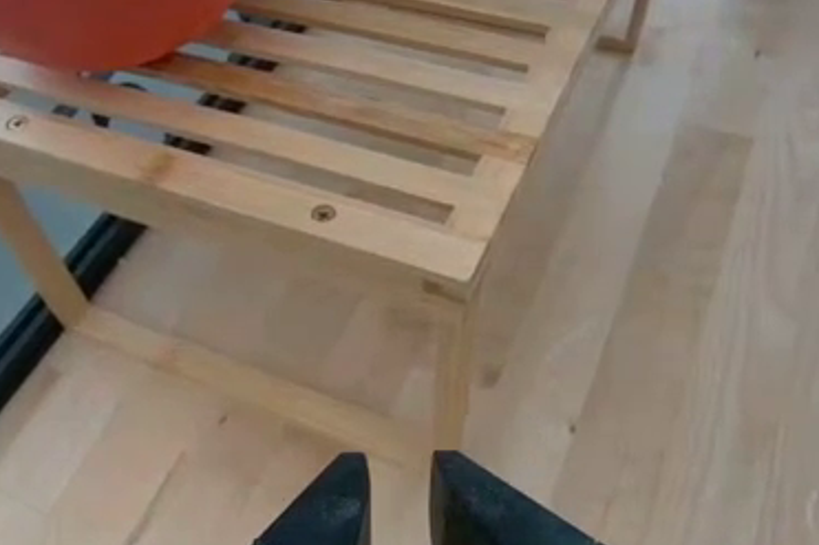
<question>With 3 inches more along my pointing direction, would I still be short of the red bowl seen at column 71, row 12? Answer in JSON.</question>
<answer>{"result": true}</answer>
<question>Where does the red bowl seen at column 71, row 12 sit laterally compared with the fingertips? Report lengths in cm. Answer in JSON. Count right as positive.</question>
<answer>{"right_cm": -9.7}</answer>
